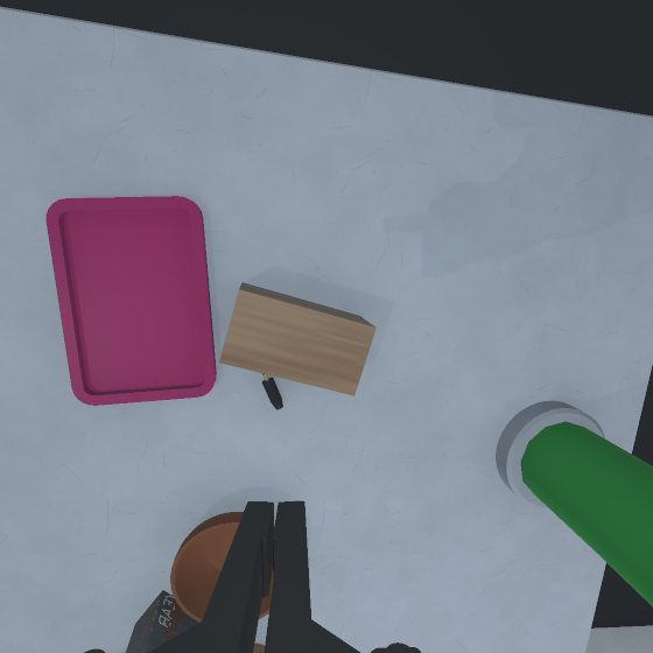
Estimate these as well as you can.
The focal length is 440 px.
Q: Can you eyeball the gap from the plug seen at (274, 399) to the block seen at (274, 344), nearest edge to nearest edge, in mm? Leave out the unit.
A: 5
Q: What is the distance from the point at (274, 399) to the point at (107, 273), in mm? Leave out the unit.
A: 145
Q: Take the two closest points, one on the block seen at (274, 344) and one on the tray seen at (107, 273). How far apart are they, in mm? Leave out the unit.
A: 8
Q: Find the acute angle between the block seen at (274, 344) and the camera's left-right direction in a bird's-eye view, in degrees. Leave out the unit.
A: 17
